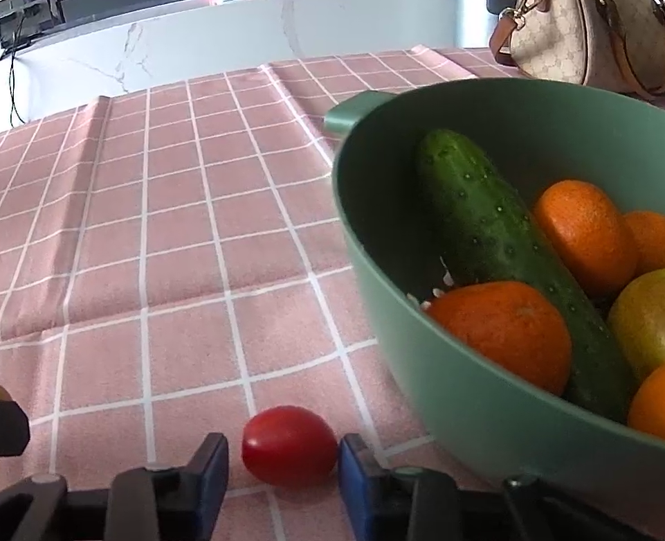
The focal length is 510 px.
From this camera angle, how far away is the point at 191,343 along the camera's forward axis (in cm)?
20.3

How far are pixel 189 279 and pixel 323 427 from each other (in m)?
0.112

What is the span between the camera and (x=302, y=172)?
311 mm

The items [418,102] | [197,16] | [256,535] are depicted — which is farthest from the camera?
[197,16]

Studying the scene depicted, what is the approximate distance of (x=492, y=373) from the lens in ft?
0.292

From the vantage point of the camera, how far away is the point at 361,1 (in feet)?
5.017

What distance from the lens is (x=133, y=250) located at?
25.4cm

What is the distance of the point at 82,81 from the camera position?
1385 millimetres

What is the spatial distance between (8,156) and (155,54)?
3.969ft

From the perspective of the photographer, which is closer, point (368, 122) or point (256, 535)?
point (256, 535)

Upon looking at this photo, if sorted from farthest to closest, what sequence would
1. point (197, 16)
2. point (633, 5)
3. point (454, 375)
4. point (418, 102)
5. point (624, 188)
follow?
point (197, 16), point (633, 5), point (624, 188), point (418, 102), point (454, 375)

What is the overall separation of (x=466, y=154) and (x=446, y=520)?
0.137 meters

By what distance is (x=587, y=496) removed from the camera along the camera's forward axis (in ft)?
0.310

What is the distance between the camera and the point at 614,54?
38.1cm

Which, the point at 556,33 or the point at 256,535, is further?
the point at 556,33

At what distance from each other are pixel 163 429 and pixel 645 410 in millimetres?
153

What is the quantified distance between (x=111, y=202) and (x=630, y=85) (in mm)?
433

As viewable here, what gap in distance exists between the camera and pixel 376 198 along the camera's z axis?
172mm

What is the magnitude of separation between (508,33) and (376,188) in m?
0.304

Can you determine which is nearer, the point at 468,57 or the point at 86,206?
the point at 86,206

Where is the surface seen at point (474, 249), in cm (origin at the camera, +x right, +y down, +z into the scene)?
(4.6, -0.8, 16.6)

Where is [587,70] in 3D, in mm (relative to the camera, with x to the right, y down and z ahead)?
(216, -172, 378)

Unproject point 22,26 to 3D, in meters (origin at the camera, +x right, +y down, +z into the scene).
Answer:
(-1.012, -0.860, 1.387)
